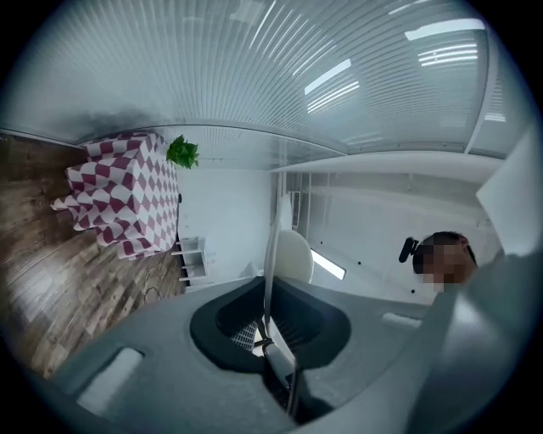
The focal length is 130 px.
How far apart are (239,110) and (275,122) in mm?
227

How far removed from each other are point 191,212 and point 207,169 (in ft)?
3.592

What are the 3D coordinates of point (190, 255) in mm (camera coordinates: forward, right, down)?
(3007, -2127, 1063)

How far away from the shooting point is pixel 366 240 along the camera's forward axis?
1981 mm

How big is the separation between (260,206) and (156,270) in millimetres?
2696

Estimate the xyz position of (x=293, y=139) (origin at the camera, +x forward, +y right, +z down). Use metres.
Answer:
(0.911, 0.176, -0.598)

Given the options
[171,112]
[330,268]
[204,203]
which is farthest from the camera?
[204,203]

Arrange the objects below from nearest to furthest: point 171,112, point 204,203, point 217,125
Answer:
point 171,112 → point 217,125 → point 204,203

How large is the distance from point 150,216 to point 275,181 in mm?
3127

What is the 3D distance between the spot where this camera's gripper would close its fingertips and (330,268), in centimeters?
232.2

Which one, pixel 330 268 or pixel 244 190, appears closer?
pixel 330 268

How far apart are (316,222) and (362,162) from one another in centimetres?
196.8

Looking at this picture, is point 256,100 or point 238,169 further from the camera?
point 238,169

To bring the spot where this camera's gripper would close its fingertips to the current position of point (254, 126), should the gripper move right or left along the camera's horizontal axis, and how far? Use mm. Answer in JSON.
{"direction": "left", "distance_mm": 108}

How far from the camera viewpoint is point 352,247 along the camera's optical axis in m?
2.231

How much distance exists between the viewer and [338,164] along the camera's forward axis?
5.253ft

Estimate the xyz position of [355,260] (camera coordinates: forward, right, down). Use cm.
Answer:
(215.1, 165.3, 87.6)

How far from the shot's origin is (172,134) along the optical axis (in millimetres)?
665

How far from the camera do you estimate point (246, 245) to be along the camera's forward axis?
11.707ft

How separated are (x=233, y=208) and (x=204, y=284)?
2473 millimetres

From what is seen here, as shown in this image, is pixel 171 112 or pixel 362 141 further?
pixel 362 141

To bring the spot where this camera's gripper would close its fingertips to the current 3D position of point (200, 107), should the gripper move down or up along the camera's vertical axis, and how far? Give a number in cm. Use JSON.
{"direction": "up", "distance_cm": 56.0}

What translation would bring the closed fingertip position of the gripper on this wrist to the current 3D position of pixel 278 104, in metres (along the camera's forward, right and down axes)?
(0.365, 0.029, -0.559)

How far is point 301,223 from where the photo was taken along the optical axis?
11.652 feet

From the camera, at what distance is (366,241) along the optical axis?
1963 mm

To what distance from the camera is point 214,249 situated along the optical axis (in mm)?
3220

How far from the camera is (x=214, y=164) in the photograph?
207.3 cm
